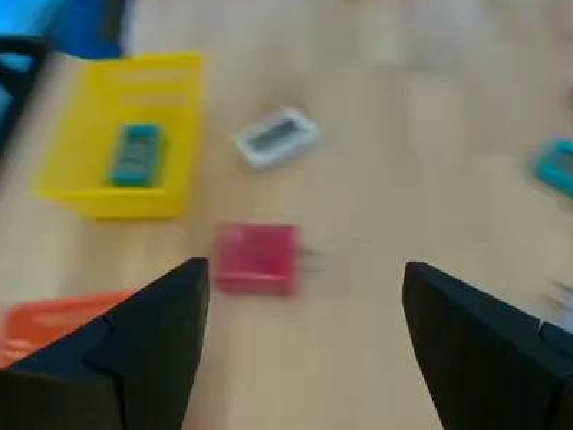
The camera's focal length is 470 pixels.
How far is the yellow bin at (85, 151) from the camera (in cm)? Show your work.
Physical size: about 11.8 cm
Edges: (53, 135), (196, 135)
Apparent size = 196 - 53 = 143 px
Distance from the camera = focal length * physical size / apparent size = 470 * 11.8 / 143 = 38.8 cm
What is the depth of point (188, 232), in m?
0.376
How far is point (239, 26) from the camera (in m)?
0.518
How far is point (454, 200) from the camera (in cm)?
36.0
